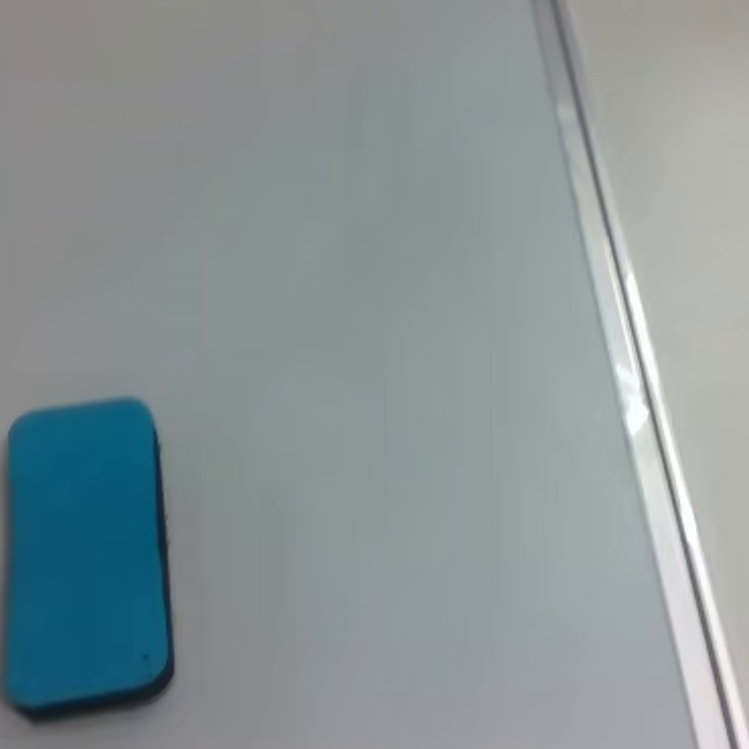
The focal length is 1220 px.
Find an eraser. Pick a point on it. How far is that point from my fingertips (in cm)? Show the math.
Where the fingertips would meet: pixel (468, 638), depth ≈ 12.0 cm
Eraser: pixel (86, 555), depth ≈ 44.0 cm
Ahead = object depth - fingertip depth = 44.0 - 12.0 = 32.0 cm
Right of the fingertips ≈ -12.5 cm
Down from the fingertips ≈ 5.2 cm
Straight-line distance = √(ahead² + right² + down²) = √(32.0² + (-12.5)² + 5.2²) = 34.7 cm
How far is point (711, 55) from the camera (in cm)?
67.3
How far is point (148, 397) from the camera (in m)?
0.499
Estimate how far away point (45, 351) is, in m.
0.509
